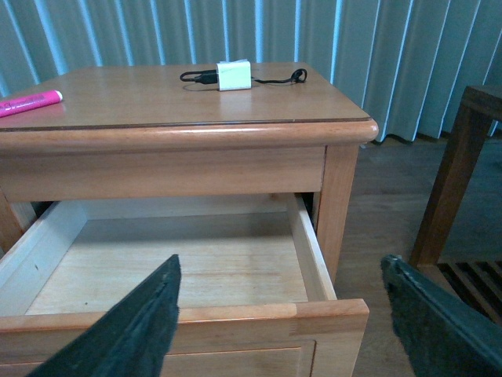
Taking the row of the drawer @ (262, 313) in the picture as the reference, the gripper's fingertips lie above it.
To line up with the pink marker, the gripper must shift left.
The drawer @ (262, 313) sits 15cm from the gripper's fingertips.
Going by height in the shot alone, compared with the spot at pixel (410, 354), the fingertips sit higher.
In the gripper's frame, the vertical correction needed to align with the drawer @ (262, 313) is 13cm down.
